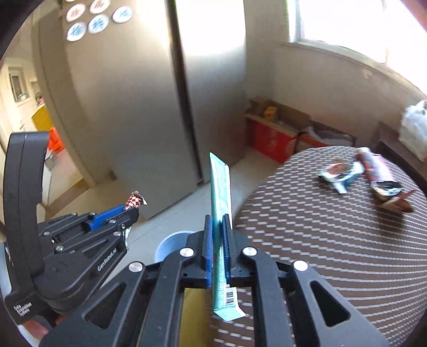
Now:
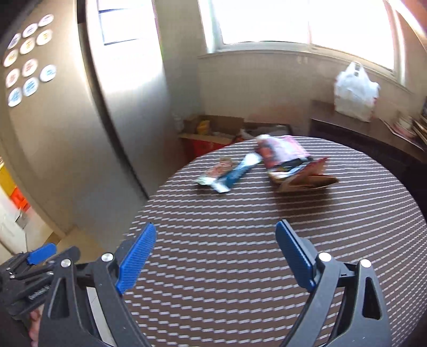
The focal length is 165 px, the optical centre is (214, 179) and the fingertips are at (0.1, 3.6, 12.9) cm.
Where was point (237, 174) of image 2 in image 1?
[350, 179]
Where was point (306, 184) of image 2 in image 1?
[400, 207]
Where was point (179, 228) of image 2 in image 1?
[308, 221]
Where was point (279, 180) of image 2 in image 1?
[383, 197]
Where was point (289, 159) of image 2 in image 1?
[386, 179]
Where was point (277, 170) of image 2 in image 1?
[378, 186]
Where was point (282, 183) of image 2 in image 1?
[387, 201]
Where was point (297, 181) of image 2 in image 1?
[396, 203]
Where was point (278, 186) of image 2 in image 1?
[382, 202]
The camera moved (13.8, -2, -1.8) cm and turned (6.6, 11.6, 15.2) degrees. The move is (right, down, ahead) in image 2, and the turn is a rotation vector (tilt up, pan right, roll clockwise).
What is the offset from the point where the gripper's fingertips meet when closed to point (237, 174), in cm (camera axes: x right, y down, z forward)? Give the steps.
Match in image 1: (350, 179)
Lens distortion: too large to triangulate
Depth ≈ 26.1 cm
Right of the camera = (x − centre x) × depth ÷ focal length = (237 − 214) × 26.1 ÷ 165 = 3.6 cm
Down from the camera = (y − centre y) × depth ÷ focal length = (174 − 179) × 26.1 ÷ 165 = -0.8 cm
Offset = (right, down, depth) − fingertips = (3.6, -0.8, 26.1) − (0.1, 3.6, 12.9) = (3.5, -4.4, 13.2) cm
Would closing now pinch that exact spot? no
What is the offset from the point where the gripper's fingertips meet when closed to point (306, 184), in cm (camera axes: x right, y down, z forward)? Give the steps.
Match in image 1: (400, 207)
Lens distortion: too large to triangulate
Depth ≈ 20.0 cm
Right of the camera ≈ 12.5 cm
Down from the camera ≈ 0.7 cm
Offset = (right, down, depth) − fingertips = (12.5, 0.7, 20.0) − (0.1, 3.6, 12.9) = (12.4, -2.9, 7.1) cm
Would closing now pinch that exact spot? no
